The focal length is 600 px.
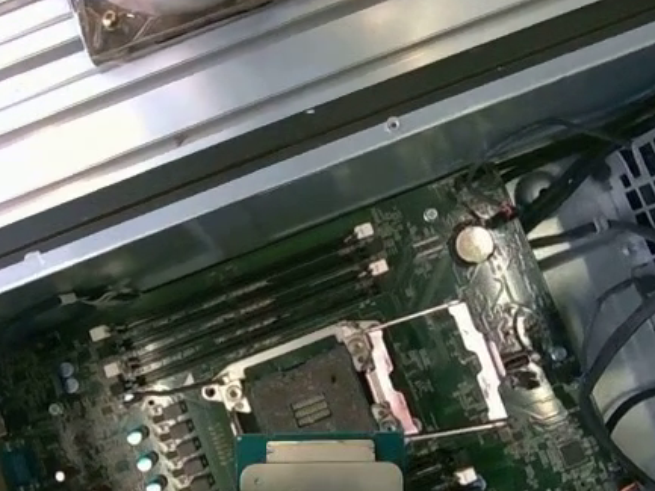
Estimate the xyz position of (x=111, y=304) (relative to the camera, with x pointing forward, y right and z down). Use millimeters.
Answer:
(315, -116, 32)

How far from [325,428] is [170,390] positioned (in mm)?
85

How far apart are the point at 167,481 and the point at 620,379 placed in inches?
10.06

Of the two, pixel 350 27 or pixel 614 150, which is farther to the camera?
pixel 350 27

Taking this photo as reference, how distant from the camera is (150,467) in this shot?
0.987ft

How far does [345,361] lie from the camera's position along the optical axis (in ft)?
1.038

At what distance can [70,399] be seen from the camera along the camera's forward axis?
0.311m

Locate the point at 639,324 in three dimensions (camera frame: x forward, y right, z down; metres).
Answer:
(0.269, 0.136, 0.035)

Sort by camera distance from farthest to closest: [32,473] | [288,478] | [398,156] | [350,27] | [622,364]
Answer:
[350,27] → [622,364] → [32,473] → [398,156] → [288,478]

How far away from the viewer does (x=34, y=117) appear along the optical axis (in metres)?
0.359

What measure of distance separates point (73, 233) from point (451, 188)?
8.59 inches

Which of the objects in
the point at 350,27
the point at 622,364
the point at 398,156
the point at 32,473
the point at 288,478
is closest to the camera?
the point at 288,478

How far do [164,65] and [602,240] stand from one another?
277 mm

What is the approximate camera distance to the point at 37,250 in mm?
174

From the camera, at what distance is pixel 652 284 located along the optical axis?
345mm

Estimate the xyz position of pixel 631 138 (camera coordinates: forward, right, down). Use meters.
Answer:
(0.326, 0.157, -0.055)

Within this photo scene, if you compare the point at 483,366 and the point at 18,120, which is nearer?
the point at 483,366

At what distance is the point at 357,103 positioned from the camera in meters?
0.185

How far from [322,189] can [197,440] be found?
15.1cm

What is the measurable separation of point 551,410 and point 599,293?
0.241 ft

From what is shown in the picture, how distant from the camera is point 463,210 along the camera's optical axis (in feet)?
1.102

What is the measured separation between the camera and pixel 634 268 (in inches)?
13.69

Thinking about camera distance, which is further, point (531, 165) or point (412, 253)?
point (531, 165)
